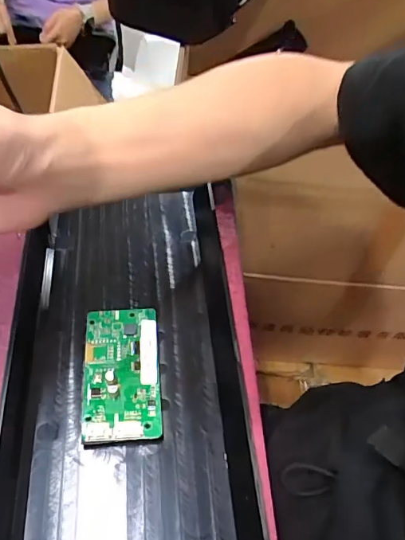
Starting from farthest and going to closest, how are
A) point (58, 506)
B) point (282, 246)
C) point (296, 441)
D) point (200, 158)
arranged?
point (282, 246) → point (296, 441) → point (200, 158) → point (58, 506)

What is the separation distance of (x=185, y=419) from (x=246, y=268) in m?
0.446

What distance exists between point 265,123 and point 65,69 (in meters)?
1.014

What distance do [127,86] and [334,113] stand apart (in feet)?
5.886

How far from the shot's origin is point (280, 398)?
3.063ft

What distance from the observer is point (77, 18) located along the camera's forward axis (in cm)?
124.1

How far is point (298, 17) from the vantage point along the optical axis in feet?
2.803

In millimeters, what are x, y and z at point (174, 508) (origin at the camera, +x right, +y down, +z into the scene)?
(-16, 134, 238)

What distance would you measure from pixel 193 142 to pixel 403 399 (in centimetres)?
36.0

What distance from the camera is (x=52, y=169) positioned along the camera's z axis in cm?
23.6

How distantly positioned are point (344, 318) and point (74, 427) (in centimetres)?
62.1

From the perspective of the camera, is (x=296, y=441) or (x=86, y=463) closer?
(x=86, y=463)

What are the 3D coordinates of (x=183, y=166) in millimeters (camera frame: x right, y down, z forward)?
(-14, -61, 297)

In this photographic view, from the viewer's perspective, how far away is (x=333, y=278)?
0.722m

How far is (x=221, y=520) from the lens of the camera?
0.777ft

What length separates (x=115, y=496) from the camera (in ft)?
0.783

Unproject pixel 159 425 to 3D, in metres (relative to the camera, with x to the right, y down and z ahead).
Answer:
(-0.027, 0.095, 0.262)

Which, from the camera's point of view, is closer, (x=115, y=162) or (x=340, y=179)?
(x=115, y=162)

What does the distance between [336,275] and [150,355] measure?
48.4 cm

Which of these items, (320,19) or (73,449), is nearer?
(73,449)

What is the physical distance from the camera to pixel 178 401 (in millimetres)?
282

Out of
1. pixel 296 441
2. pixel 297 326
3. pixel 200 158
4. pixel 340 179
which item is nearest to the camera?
pixel 200 158

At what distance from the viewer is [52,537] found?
0.222 m
